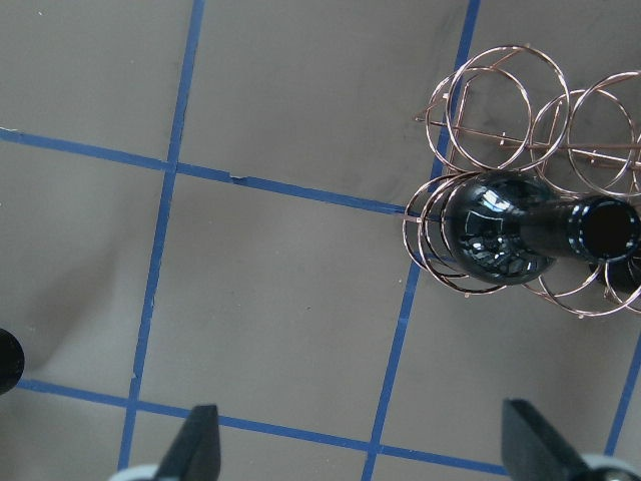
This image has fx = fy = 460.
Measured in 3D, the distance from the surface at (90, 122) to the surface at (349, 421) is 379 millimeters.
From the viewpoint of this photo, the surface at (621, 190) is 436 millimeters away.
From where the picture was taken, the surface at (271, 258) is about 443 millimeters away.
The range from the camera to the surface at (90, 122) is 426 millimeters.
The segment joining the surface at (316, 89) and the surface at (621, 190) has a length of 302 millimeters.
The distance between the camera and the surface at (316, 89) comes out to 424 millimeters.
The distance from the surface at (134, 41) to the surface at (271, 258) is 232 millimeters.
